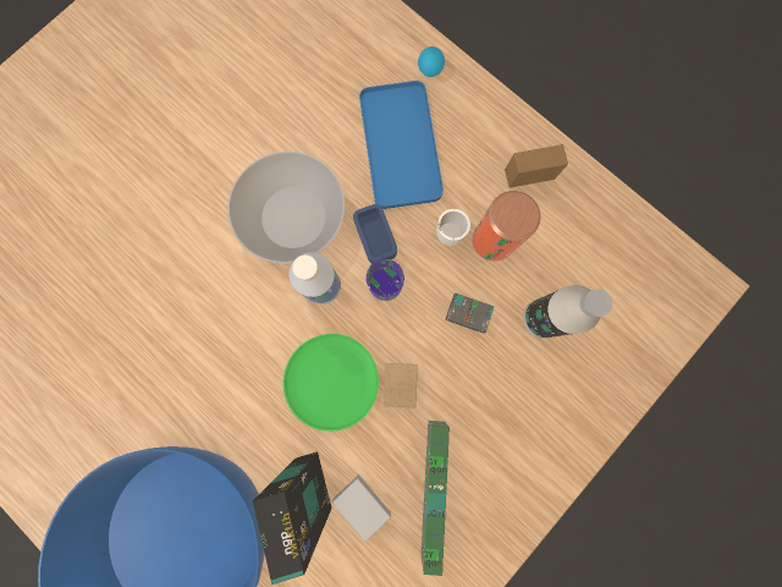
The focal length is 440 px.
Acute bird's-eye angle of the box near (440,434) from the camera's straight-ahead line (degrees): 5
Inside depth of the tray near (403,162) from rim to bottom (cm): 1.1
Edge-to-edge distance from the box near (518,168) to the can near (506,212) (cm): 5.5
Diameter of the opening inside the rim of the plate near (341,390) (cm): 13.2
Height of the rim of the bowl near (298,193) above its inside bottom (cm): 4.8
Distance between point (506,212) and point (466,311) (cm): 15.8
